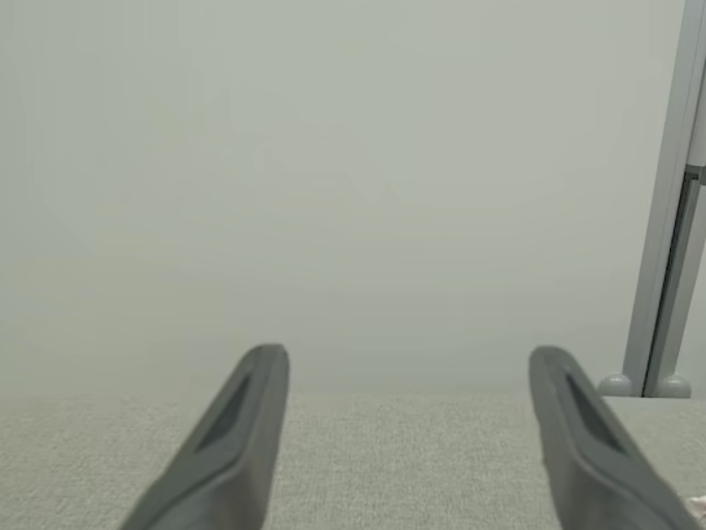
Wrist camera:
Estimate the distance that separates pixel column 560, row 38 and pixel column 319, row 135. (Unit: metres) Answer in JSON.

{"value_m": 0.261}

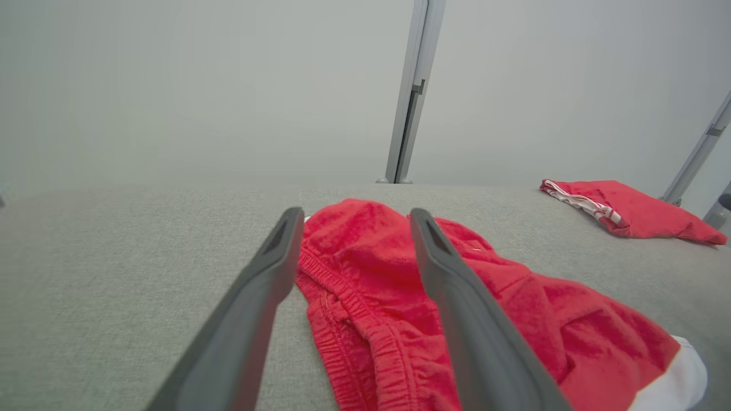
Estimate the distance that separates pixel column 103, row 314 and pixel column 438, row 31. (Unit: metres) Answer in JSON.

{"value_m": 0.719}

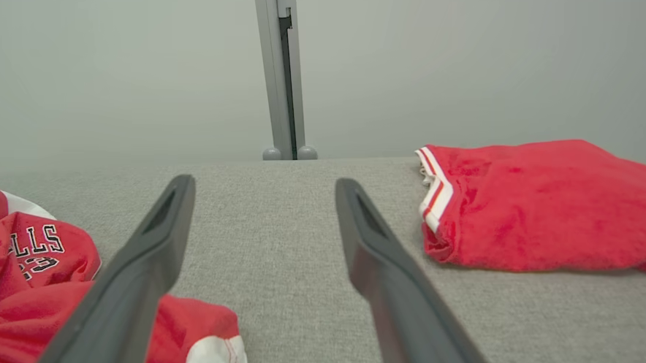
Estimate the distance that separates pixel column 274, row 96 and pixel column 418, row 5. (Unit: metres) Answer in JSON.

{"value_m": 0.283}

